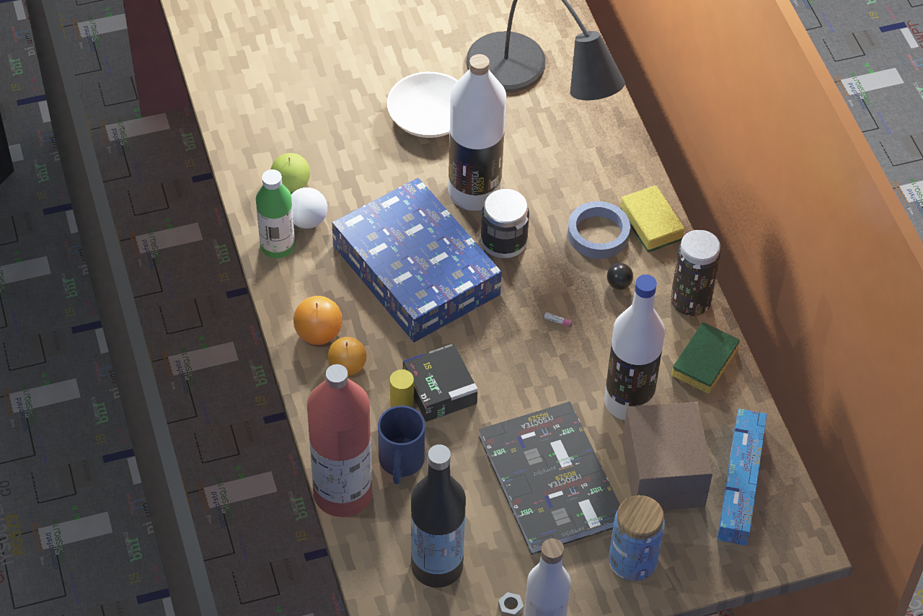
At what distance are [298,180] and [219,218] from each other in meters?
1.231

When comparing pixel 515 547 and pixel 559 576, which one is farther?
pixel 515 547

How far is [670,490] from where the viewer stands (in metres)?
3.079

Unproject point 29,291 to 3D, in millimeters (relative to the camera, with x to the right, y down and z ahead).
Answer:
(-929, -36, 4507)

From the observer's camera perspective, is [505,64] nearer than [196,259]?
Yes

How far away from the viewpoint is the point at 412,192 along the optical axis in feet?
11.145

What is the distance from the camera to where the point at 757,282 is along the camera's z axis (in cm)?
349.9

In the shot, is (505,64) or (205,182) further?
(205,182)

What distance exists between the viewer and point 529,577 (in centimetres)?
288.6

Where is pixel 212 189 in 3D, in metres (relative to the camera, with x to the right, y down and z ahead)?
(-0.556, -0.265, 4.684)

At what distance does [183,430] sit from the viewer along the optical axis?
14.119ft

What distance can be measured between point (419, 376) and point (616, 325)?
32.6 cm

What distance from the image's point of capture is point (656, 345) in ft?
10.078

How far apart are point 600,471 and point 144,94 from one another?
1.999 m

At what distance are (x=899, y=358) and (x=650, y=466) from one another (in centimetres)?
39.0

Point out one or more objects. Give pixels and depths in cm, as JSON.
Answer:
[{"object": "jar", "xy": [505, 223], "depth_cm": 332.5}, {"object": "ball", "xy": [308, 208], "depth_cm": 337.7}]

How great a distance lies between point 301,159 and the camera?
3.442 m

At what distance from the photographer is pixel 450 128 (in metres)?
3.342
